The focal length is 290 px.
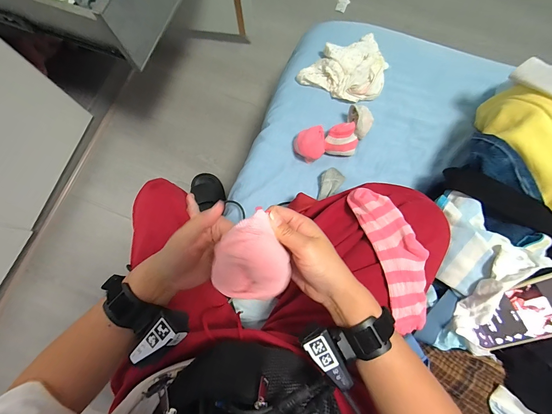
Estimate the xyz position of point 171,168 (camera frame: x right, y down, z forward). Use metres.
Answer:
(-0.405, -0.151, 1.106)

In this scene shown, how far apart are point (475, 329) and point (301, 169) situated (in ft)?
1.376

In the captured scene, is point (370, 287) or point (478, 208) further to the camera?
point (478, 208)

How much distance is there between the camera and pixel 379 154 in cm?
62.4

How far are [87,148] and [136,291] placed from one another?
3.429 ft

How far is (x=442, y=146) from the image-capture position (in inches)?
24.70

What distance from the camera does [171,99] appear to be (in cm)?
115.6

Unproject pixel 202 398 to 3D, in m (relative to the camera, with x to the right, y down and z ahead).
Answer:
(-0.079, 0.206, 0.306)

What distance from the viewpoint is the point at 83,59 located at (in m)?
1.156

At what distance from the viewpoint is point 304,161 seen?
2.095 feet

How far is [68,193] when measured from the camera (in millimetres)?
1068

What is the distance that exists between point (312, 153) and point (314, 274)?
36.1cm

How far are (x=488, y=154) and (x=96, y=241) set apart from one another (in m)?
1.264

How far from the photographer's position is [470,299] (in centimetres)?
44.4

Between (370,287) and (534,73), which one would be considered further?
(534,73)

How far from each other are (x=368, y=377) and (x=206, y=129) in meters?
1.029

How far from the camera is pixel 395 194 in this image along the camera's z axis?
0.457 m

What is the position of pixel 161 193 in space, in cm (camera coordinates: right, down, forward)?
(-24.8, -3.0, 61.9)

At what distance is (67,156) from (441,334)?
120.7 centimetres

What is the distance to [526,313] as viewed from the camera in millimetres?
420

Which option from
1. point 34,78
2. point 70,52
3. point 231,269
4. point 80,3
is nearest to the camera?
point 231,269

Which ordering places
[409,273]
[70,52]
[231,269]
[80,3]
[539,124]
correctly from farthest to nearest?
[70,52]
[80,3]
[539,124]
[409,273]
[231,269]

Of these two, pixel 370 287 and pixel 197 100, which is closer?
pixel 370 287
